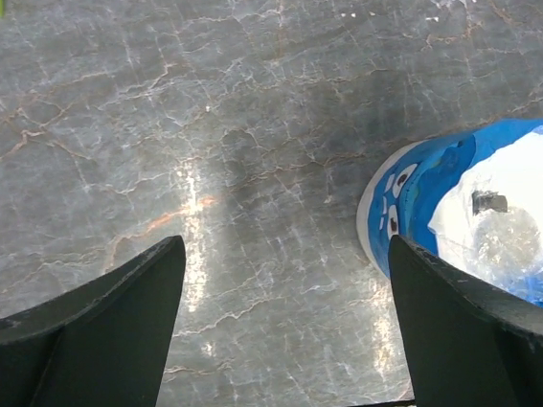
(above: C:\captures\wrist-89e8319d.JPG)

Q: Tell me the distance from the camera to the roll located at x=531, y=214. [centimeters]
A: 17 cm.
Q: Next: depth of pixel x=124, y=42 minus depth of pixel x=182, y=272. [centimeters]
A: Pixel x=124, y=42 is farther by 14 cm.
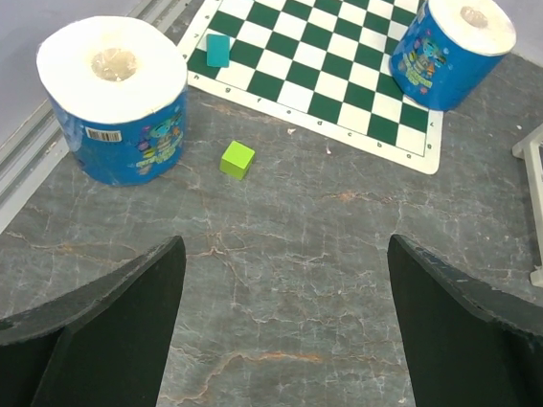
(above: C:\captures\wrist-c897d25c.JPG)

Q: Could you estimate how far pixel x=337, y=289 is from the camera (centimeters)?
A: 39 cm.
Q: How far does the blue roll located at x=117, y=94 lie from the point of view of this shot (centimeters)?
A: I'd estimate 32 cm.
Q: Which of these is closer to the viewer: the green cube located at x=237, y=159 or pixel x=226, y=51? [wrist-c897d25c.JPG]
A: Going with the green cube located at x=237, y=159.
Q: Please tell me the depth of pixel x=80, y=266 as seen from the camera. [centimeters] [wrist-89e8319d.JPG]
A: Somewhere near 30 cm.
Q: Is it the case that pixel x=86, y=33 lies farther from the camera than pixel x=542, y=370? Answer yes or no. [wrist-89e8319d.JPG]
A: yes
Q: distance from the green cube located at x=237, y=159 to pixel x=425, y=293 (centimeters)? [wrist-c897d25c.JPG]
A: roughly 31 cm
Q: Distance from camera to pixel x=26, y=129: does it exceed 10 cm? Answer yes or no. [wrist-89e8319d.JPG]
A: yes
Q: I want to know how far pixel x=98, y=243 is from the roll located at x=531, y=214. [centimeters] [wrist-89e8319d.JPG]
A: Approximately 27 cm.
